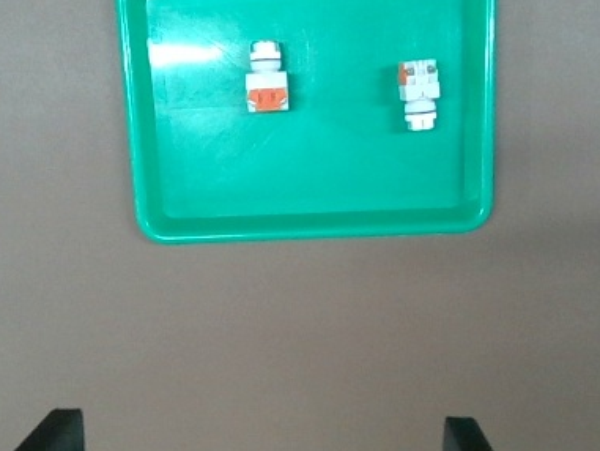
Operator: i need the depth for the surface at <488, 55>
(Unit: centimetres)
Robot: It's about 54.8 cm away.
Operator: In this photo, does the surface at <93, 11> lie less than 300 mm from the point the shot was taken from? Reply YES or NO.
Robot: NO.
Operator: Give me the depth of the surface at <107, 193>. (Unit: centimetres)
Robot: Maybe 59.7 cm.
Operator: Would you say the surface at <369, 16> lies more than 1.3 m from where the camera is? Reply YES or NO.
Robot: NO.
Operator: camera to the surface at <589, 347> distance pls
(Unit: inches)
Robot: Close to 24.8 in.
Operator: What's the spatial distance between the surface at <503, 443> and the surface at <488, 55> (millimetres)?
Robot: Around 404 mm, point to point.
